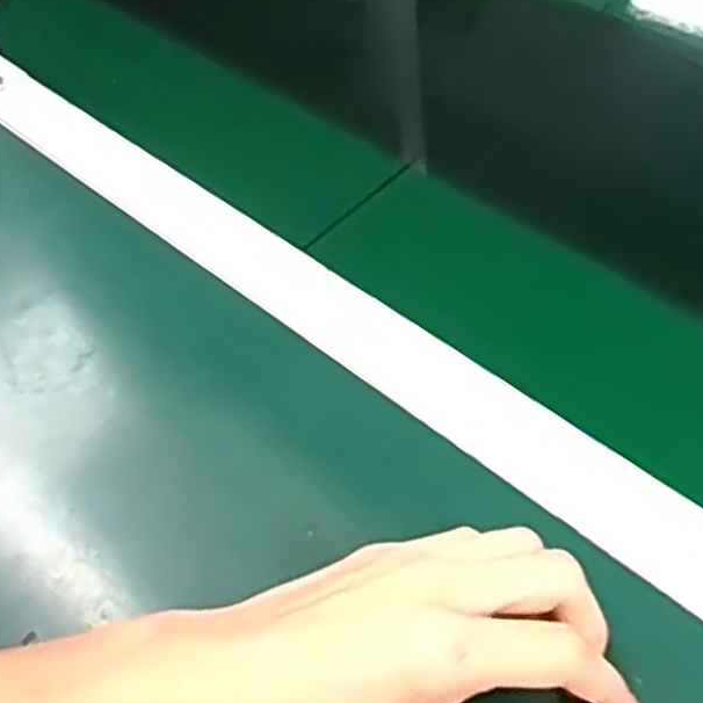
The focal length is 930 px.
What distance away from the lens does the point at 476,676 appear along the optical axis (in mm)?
305

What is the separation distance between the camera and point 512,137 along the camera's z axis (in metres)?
1.453

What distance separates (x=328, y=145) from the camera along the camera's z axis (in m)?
1.188

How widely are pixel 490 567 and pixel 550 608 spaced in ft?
0.087

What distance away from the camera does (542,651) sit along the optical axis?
312 mm

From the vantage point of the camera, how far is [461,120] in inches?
56.53

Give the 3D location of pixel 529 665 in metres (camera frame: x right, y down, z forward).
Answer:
(0.059, 0.103, 0.310)

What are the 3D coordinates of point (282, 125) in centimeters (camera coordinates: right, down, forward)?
(-8.6, -28.4, 114.9)

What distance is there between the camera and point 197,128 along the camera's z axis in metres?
1.054

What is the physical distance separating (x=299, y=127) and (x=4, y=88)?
54.4 centimetres

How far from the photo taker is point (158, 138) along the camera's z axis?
101.1 centimetres

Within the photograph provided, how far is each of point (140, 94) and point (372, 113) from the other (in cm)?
28.5

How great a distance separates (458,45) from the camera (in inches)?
54.91

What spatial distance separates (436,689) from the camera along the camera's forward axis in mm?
303

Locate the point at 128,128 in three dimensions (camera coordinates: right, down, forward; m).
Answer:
(-0.231, -0.233, 0.959)
